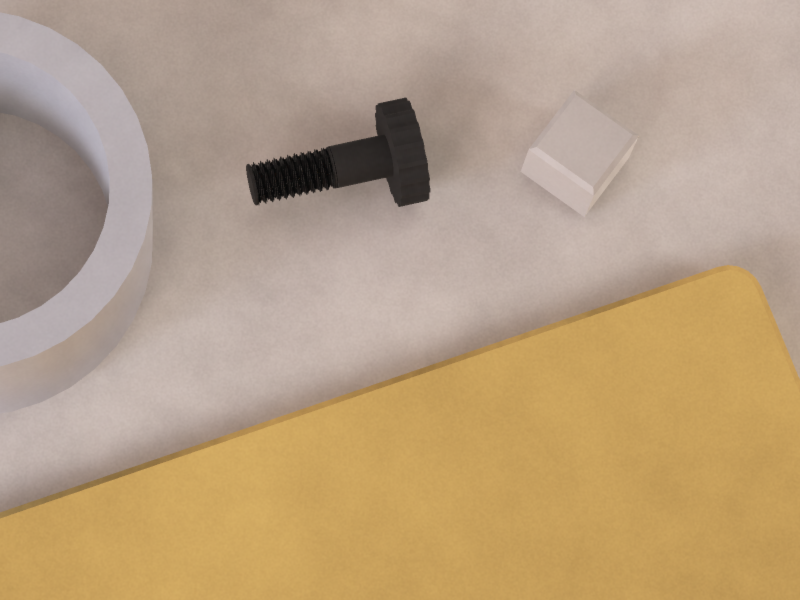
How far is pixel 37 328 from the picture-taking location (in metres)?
0.752

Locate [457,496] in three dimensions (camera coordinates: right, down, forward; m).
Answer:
(0.015, 0.052, 0.785)

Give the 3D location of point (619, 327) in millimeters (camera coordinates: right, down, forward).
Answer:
(59, 7, 802)

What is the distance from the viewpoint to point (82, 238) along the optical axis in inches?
31.88

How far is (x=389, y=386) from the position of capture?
792 mm

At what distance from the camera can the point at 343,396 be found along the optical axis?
79.2 cm

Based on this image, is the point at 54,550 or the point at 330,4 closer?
the point at 54,550

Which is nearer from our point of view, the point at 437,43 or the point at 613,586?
the point at 613,586

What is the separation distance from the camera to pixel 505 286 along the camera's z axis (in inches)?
32.09

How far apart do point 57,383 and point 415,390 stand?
0.095 m

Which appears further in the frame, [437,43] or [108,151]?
[437,43]

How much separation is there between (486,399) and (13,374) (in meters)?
0.127

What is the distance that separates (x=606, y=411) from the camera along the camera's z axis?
79.5 centimetres

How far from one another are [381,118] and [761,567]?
15.8 cm

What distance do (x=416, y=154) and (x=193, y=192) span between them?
65 millimetres

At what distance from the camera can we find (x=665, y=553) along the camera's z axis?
2.577 ft

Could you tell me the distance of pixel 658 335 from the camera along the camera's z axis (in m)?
0.802
